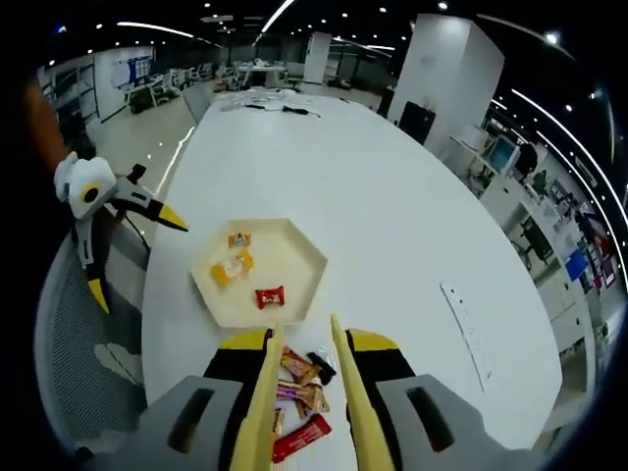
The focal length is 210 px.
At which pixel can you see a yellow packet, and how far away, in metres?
[233, 267], 0.315 metres

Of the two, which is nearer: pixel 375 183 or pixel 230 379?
pixel 230 379

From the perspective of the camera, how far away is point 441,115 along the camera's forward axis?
73.87 inches

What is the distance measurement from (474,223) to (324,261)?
637mm

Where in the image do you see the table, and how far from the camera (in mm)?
[392,196], 565 mm

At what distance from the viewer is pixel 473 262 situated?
45.3 centimetres

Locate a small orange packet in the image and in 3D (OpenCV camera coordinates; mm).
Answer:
[238, 237], at (-128, -3, 357)

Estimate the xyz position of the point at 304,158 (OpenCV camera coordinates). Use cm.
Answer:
(-1.7, -25.4, 61.6)

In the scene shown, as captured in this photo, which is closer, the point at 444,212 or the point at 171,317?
the point at 171,317

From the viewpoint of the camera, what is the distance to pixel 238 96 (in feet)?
3.45

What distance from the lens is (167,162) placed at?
81.69 inches

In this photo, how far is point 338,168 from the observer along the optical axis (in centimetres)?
60.9

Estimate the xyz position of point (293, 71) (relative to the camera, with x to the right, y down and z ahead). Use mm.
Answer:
(-443, -4575, 4255)

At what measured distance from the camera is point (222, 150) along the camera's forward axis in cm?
58.8

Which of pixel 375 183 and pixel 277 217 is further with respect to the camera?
pixel 375 183

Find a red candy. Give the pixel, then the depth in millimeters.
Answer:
(269, 296), 293 millimeters

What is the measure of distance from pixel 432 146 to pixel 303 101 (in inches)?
79.07

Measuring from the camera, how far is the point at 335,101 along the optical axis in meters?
1.35

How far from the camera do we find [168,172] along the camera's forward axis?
6.422ft

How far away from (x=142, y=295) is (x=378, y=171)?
733 mm

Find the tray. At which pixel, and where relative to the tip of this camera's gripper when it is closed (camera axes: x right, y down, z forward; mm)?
(314, 257), offset (-4, -25, 225)

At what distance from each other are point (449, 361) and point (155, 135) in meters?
4.28
